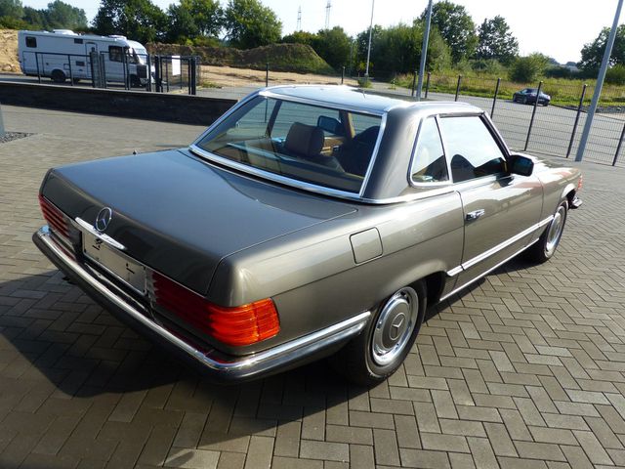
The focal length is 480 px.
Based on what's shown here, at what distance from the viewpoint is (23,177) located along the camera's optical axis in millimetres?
6848

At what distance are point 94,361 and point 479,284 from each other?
3.42 meters

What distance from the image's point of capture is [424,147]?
2988mm

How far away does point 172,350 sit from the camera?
220cm

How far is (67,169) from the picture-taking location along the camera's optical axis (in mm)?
2963

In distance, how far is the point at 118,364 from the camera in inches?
118

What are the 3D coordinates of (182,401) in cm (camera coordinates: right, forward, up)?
(-74, 274, -95)

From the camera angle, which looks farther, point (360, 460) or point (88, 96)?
point (88, 96)

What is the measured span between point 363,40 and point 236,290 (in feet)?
240

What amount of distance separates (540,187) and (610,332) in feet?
4.35

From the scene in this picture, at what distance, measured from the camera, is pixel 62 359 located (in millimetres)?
3008

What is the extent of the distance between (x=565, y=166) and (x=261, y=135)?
3361 mm

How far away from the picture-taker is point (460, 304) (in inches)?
166

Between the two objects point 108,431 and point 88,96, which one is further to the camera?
point 88,96

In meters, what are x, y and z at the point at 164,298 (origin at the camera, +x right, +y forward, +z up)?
(-0.68, 2.22, -0.29)

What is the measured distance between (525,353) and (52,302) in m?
3.56

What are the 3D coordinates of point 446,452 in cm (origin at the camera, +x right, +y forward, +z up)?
(70, 253, -114)

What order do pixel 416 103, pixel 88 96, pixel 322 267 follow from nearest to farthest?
pixel 322 267 < pixel 416 103 < pixel 88 96

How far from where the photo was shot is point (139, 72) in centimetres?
2192

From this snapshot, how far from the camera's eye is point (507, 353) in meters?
3.53

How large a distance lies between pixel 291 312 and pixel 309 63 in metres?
57.0

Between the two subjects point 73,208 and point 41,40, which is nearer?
point 73,208

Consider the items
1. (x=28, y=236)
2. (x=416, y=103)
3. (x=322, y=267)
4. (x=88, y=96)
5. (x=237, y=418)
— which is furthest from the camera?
(x=88, y=96)
